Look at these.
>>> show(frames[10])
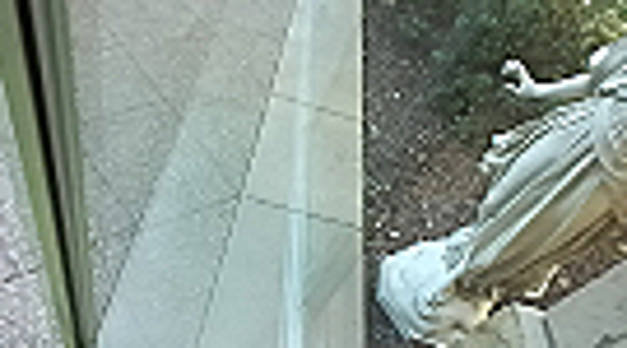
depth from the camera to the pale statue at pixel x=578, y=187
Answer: Approximately 0.857 m
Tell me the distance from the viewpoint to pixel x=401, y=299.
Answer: Approximately 1.345 m
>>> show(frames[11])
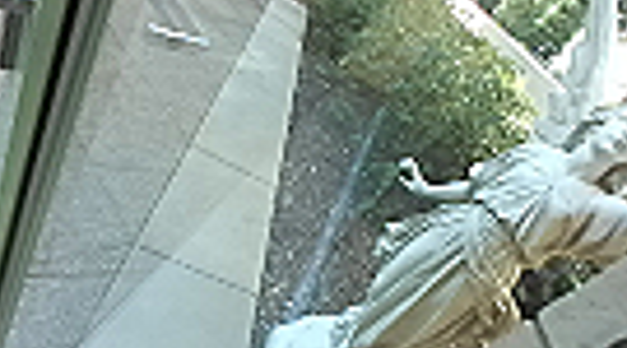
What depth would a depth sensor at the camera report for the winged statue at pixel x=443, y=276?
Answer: Approximately 0.880 m
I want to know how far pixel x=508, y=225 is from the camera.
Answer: Approximately 0.876 m
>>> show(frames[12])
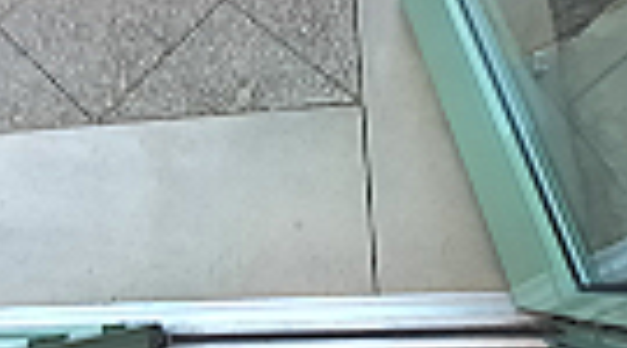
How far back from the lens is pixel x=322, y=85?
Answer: Approximately 1.200 m
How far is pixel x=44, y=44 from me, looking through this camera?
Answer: Approximately 1.253 m
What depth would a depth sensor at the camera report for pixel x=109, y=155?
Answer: Approximately 1.230 m
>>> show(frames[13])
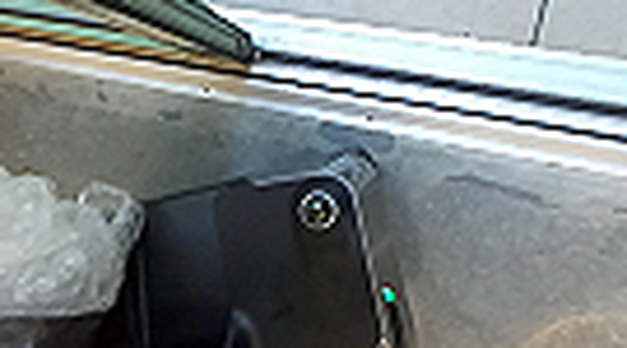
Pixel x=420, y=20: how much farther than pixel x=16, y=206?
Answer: Approximately 0.227 m
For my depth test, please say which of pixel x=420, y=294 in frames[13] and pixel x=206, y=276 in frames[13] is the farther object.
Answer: Pixel x=420, y=294 in frames[13]
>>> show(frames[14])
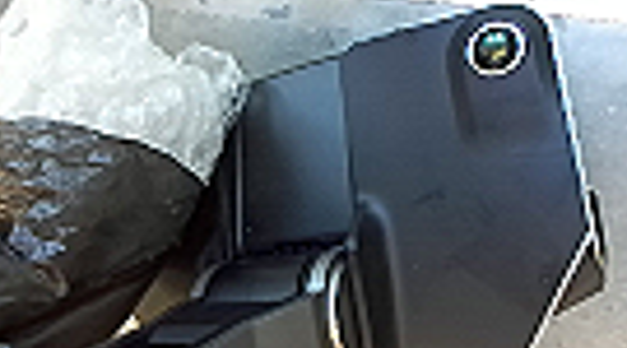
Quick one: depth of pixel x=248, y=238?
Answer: Approximately 0.590 m
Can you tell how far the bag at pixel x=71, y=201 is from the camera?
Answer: Approximately 0.404 m
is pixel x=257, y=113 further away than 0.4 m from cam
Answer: Yes
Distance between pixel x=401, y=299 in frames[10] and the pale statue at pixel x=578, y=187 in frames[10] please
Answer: Approximately 0.676 m
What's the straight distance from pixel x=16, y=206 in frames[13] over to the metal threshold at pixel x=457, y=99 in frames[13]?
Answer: Approximately 0.705 m
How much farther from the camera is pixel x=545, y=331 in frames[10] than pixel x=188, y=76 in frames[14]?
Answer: 0.127 m
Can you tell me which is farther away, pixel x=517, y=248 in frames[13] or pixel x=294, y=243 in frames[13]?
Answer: Pixel x=517, y=248 in frames[13]
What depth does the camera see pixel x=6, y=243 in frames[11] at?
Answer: Approximately 0.702 m
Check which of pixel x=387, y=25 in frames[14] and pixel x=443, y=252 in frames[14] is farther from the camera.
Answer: Pixel x=387, y=25 in frames[14]
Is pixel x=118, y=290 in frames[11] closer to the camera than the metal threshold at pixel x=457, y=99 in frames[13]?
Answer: No
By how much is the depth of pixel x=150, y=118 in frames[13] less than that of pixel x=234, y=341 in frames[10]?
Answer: 0.185 m
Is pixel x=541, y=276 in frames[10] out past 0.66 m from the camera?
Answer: Yes
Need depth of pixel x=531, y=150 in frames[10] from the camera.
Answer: Approximately 0.979 m
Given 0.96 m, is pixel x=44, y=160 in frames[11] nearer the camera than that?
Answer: Yes
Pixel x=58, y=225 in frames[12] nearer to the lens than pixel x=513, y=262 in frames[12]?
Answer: No
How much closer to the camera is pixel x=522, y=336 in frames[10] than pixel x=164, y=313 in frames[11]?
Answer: 0.807 m
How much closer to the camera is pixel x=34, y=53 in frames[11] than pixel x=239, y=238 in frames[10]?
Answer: 0.914 m
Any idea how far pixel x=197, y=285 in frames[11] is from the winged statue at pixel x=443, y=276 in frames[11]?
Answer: Approximately 0.970 m
